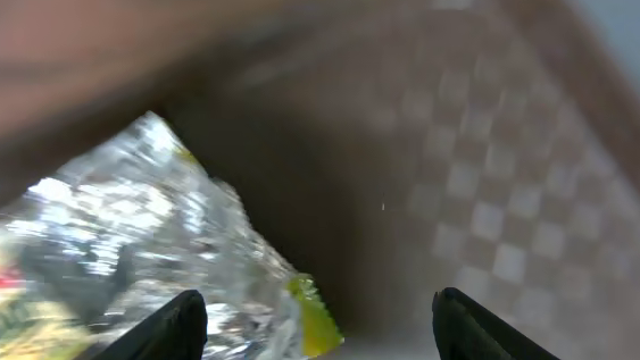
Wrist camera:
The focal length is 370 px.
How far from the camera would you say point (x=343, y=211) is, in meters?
0.139 meters

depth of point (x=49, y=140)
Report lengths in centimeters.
14.3 centimeters

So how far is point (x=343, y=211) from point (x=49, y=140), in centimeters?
11.8 centimeters

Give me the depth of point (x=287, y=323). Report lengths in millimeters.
119 millimeters

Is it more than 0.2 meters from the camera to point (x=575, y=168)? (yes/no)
no

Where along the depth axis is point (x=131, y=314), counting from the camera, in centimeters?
12.3 centimeters

